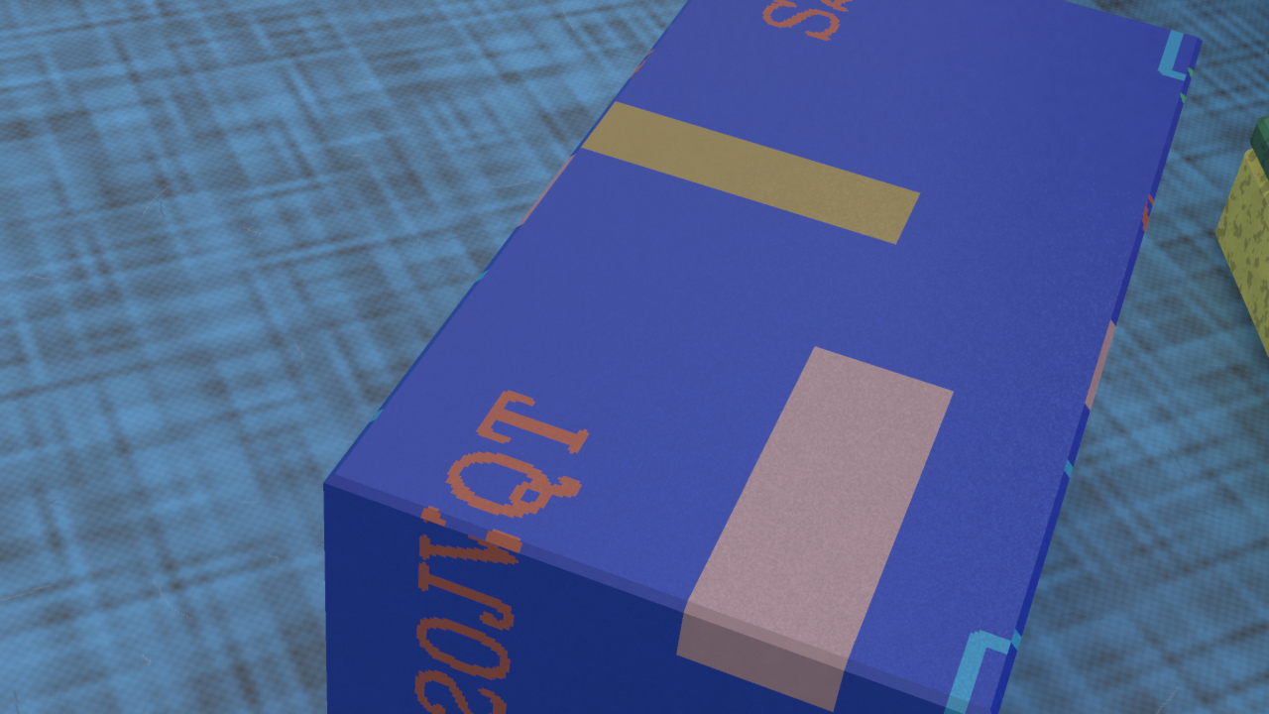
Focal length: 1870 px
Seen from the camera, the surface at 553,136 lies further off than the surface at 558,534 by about 0.18 m.
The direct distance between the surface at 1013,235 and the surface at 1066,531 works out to 0.08 m.
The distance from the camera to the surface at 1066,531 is 0.29 m.
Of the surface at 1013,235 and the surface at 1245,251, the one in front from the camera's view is the surface at 1013,235.
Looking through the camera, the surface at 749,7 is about 0.25 m away.
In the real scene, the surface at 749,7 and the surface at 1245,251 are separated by 0.13 m, point to point.
